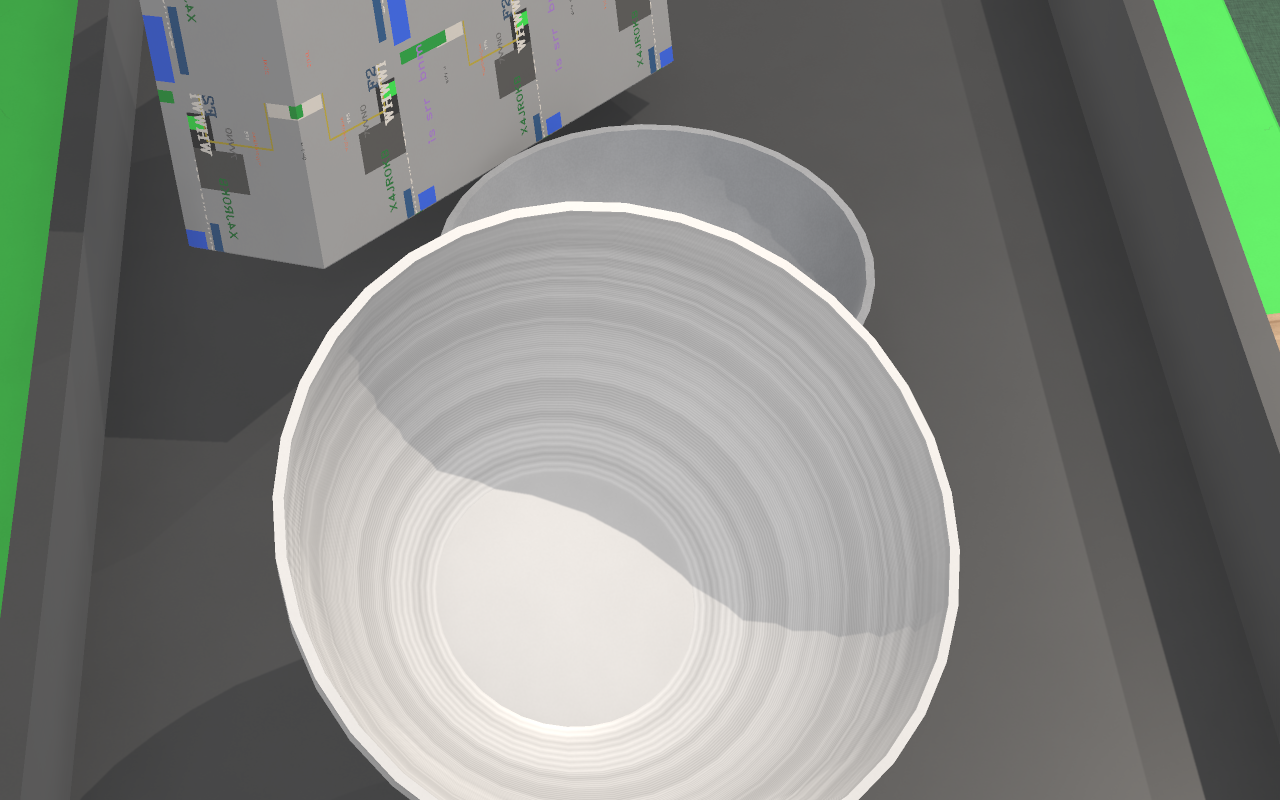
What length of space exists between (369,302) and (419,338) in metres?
0.040

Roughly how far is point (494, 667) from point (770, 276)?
0.143 m

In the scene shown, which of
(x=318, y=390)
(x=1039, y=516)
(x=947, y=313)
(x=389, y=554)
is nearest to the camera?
(x=318, y=390)

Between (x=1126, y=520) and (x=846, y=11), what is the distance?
11.63 inches

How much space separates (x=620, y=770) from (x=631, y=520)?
8.1 cm

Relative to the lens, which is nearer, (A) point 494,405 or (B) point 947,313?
(A) point 494,405

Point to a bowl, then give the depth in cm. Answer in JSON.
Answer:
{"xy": [613, 520], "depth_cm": 80.1}

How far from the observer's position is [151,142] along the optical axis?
1.008 meters

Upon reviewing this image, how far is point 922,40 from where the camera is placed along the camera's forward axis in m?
1.067

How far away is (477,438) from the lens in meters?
0.794

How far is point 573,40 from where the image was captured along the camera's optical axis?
0.964 meters

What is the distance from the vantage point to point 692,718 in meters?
0.781

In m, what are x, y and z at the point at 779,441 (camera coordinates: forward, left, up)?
(0.798, -0.043, -0.013)

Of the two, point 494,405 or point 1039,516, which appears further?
point 1039,516

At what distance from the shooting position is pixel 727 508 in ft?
2.642

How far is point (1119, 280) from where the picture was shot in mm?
966

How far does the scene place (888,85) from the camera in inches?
41.15

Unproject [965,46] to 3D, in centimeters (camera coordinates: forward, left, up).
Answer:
(106.5, -13.4, 14.6)
